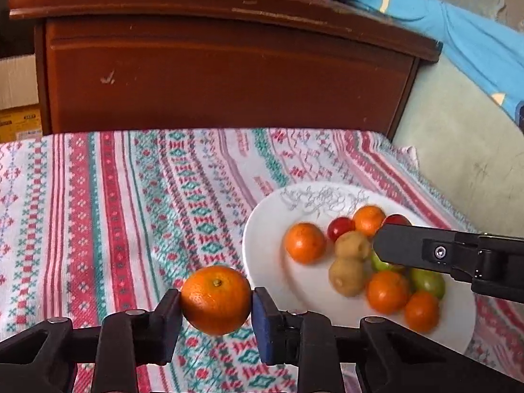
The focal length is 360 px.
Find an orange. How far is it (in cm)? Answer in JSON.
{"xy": [214, 300], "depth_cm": 13.7}
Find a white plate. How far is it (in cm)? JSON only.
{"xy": [294, 285], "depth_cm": 24.1}
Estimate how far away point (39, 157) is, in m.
0.30
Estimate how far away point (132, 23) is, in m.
0.29
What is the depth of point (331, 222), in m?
0.28
